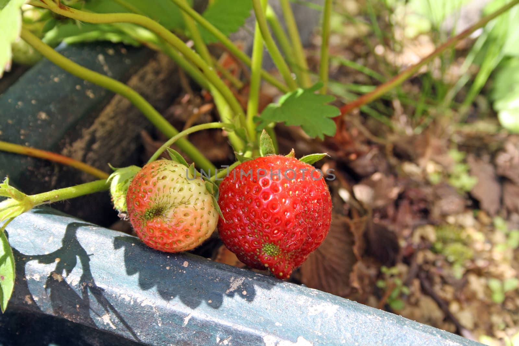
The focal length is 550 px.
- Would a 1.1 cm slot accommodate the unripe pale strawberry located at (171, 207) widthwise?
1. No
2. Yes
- 1. No
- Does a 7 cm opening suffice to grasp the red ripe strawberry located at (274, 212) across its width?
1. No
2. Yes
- 2. Yes
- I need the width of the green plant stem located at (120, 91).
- 0.3 cm
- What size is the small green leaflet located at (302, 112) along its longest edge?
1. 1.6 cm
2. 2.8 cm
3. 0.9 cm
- 2. 2.8 cm
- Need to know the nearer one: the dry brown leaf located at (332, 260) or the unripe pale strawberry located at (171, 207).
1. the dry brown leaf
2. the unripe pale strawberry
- 2. the unripe pale strawberry
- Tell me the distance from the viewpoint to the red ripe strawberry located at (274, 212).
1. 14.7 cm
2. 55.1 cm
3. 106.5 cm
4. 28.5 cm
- 1. 14.7 cm
